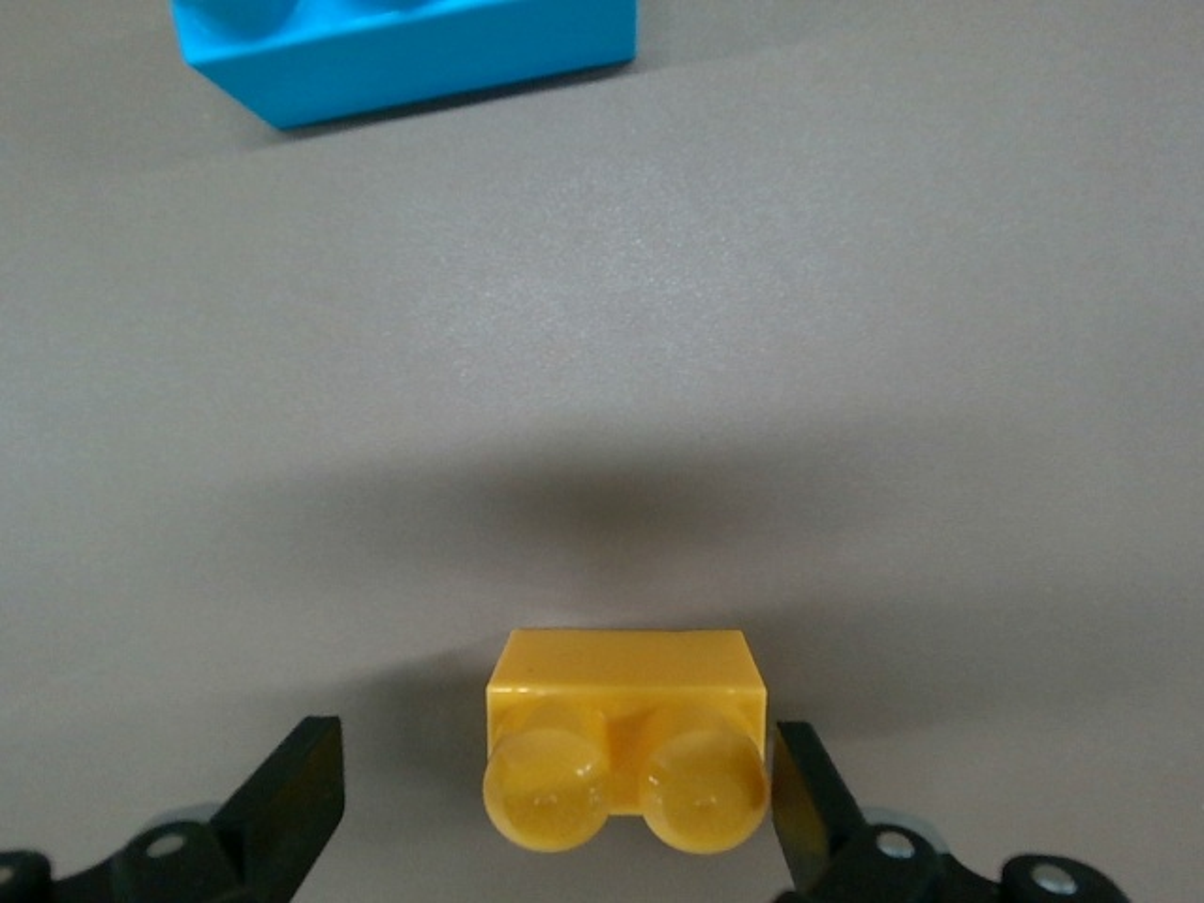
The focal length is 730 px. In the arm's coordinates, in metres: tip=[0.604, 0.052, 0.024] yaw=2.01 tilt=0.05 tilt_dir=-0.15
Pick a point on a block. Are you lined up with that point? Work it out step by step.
Block: at (612, 723)
Going straight down, the gripper lands at: (561, 735)
Error right in the image ≈ 0.012 m
Error up in the image ≈ 0.000 m
Image right, in the arm's axes = (cos(yaw), sin(yaw)) = (cos(2.01), sin(2.01)) = (-0.425, 0.905)
Image up, in the arm's axes = (-sin(yaw), cos(yaw)) = (-0.905, -0.425)
Move = error right × image right + error up × image up = 0.012 × (-0.425, 0.905) + 0.000 × (-0.905, -0.425) = (-0.005, 0.011) m
Target = tip + move = (0.604, 0.052) + (-0.005, 0.011) = (0.599, 0.063) m
Length of the move = √((-0.005)² + 0.011²) = 0.012 m
Lined up (within 0.02 m)? 0.012 < 0.02, so yes
